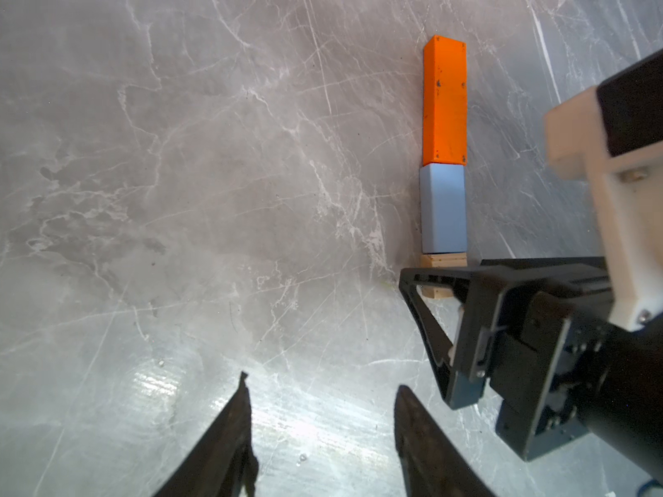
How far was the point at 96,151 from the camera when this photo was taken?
153 mm

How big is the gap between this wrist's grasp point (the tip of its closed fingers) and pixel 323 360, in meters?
0.09

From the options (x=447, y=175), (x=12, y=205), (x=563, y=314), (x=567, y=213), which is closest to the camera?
(x=563, y=314)

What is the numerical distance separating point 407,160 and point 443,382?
0.14 metres

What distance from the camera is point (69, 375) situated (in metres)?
0.15

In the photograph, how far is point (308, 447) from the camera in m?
0.18

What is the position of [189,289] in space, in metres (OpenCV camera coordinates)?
(-0.085, 0.023, 0.165)

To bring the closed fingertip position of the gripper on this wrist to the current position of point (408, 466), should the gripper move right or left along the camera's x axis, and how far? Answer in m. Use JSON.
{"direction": "right", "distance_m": 0.025}

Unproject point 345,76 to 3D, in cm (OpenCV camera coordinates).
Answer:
(1.0, -11.5, 19.8)

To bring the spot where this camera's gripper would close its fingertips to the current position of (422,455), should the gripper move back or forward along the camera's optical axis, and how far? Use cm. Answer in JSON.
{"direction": "back", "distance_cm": 2.2}

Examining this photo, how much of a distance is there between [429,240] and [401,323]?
6.0 centimetres

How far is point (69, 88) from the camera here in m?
0.15

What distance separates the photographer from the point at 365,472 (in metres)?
0.20

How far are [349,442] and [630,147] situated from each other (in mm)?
204

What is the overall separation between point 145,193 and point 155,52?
8.0 centimetres

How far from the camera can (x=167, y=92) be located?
6.45 inches

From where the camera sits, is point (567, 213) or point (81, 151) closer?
point (81, 151)

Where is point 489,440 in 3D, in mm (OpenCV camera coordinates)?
(125, 142, 225)

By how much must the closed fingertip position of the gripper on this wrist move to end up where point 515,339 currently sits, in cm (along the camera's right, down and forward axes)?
(7.5, -1.5, 1.7)

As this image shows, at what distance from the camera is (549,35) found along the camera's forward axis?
257 millimetres

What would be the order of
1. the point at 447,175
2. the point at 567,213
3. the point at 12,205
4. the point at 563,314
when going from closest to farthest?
the point at 563,314
the point at 12,205
the point at 447,175
the point at 567,213

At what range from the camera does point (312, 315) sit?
0.19 m

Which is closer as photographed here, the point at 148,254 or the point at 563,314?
the point at 563,314

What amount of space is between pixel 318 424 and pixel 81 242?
17.5cm

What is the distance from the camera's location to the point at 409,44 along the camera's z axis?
214mm

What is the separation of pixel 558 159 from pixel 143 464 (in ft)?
0.83
